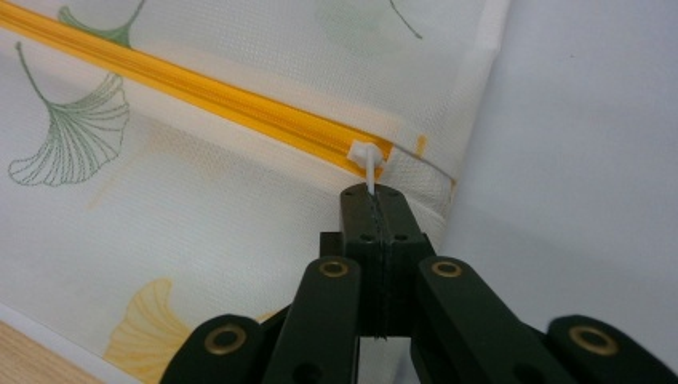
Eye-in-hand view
the point at x=654, y=98 distance from lens	0.14 m
spatial distance the point at x=394, y=228 to the point at x=203, y=28	0.14 m
nearer of the point at x=203, y=28 and the point at x=675, y=183	the point at x=675, y=183
